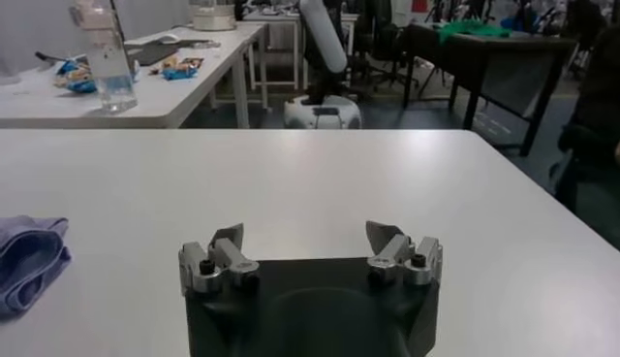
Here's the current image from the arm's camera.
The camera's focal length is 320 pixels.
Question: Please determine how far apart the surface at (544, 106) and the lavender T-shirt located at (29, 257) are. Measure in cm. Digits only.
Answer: 255.4

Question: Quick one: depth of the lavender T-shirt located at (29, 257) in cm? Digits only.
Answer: 27.7

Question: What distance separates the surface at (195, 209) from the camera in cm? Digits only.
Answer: 37.9

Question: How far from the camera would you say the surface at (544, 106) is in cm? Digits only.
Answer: 205.8

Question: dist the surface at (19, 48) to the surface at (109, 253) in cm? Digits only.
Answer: 223.6

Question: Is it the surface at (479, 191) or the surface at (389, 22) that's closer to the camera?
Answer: surface at (479, 191)

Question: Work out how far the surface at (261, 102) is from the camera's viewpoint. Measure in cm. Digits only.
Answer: 327.1

